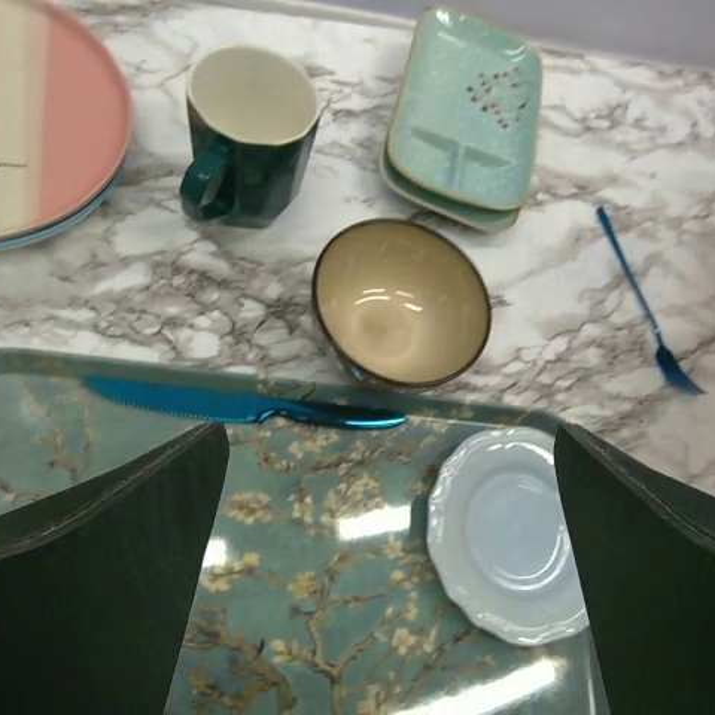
Which way does the cream-and-pink plate at (32, 93) travel if it's shoved inward, toward the photo's middle, right or left?
right

Which direction, left or right, in the camera's frame, would you tell someone to slide the dark green mug so it sits level with the gripper side to side?
right

